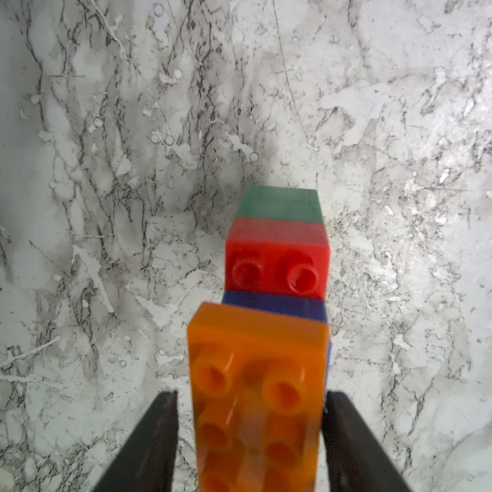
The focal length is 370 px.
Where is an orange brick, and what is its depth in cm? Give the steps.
Location: (256, 353)
Endpoints: (194, 411), (320, 422)
Apparent span = sqrt((320 - 194)^2 + (422 - 411)^2) = 126 px
Actual span: about 2.8 cm
Distance = focal length * actual span / apparent span = 370 * 2.8 / 126 = 8.2 cm
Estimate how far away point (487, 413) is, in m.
0.232
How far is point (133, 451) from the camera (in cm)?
7.1
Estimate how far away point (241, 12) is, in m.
0.170
